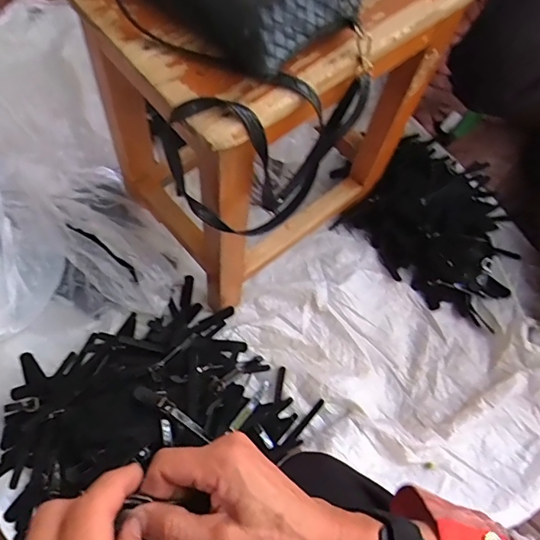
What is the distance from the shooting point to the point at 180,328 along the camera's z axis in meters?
0.651

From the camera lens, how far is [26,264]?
59.9 cm

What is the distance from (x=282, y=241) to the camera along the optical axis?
0.664 metres

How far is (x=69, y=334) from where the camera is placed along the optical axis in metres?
0.654

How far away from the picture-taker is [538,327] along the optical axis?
28.41 inches

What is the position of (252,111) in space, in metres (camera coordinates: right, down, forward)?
(-0.015, -0.121, 0.362)

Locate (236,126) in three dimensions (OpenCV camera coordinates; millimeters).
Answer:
(-27, -109, 358)

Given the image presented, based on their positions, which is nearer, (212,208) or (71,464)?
(212,208)

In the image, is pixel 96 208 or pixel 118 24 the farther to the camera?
pixel 96 208

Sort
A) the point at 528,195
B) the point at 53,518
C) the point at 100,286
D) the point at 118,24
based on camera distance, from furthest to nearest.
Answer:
the point at 528,195
the point at 100,286
the point at 118,24
the point at 53,518

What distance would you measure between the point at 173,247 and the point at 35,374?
0.848ft

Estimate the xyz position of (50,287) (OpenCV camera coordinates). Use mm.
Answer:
(-309, 25, 626)

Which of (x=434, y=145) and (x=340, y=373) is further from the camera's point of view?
(x=434, y=145)

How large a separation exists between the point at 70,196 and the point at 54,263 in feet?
0.314

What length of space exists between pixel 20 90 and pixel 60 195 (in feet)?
1.170

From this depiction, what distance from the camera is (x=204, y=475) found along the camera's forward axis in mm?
237

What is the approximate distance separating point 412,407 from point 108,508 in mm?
550

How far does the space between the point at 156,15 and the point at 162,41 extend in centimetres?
3.5

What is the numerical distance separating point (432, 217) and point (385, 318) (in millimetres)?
169

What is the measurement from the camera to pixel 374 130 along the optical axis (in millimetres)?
619

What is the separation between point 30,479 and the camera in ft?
1.756

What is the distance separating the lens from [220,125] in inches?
14.04

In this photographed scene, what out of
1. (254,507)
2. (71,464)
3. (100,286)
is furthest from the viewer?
(100,286)
